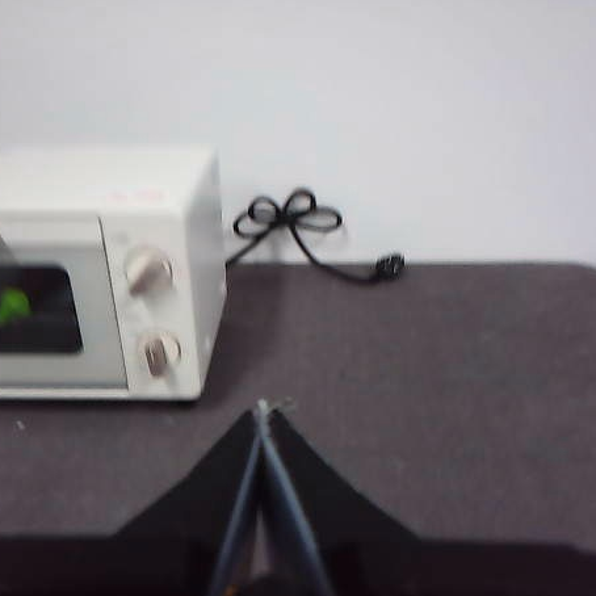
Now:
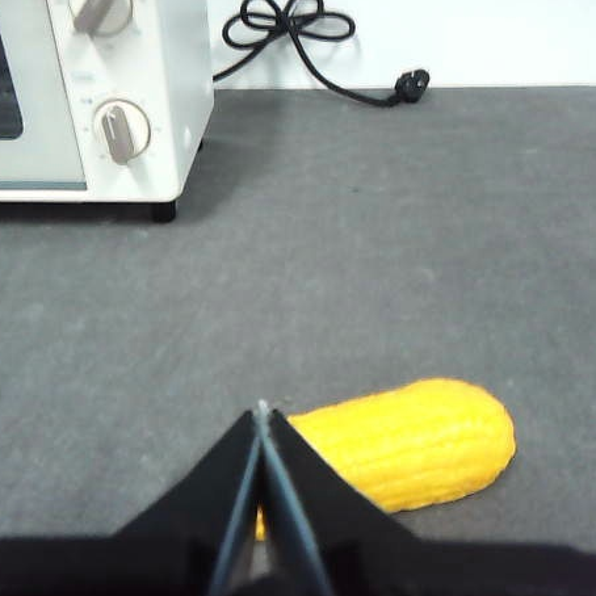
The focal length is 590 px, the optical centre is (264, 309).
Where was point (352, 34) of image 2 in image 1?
[339, 224]
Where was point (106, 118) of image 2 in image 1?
[148, 344]
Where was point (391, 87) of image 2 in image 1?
[372, 265]
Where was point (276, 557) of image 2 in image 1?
on the gripper
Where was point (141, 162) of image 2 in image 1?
[172, 373]
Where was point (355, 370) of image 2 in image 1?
hidden
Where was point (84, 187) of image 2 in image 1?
[126, 388]
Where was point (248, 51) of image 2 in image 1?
[254, 239]
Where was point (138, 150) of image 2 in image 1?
[170, 364]
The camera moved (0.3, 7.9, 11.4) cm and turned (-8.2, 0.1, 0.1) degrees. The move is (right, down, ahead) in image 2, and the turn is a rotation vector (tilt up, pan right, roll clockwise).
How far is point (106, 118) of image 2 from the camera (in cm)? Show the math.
Match in image 1: (148, 344)
Lens distortion: small
Without the rotation = (148, 344) rotated by (8.2, -0.1, -0.1) degrees = (147, 260)
Parallax in y = 260 - 118 = 142 px
Pixels from centre = 260 - 309 = -49 px
Depth = (focal length * move down - pixels from centre * move ahead) / parallax = (590 * 7.9 - (-49) * 11.4) / 142 = (4661 - (-558.6)) / 142 = 5219.6 / 142 = 36.8 cm
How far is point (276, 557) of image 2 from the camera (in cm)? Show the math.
Match in image 1: it moves with the camera, so can't triangulate
Estimated depth ~ 10.4 cm
